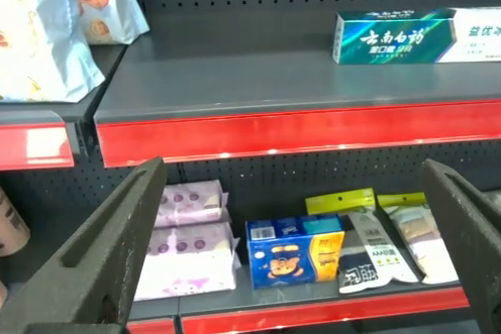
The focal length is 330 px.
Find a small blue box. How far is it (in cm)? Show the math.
Position in the image: (294, 252)
Edge pixels: (248, 255), (341, 246)
Span in pixels = √((341 - 248)² + (255 - 246)²) = 93 px
True span ≈ 15.9 cm
Distance from the camera = focal length × true span / span in pixels = 330 × 15.9 / 93 = 56.4 cm
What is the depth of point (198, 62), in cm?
39.6
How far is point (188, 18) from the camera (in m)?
0.522
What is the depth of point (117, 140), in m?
0.312
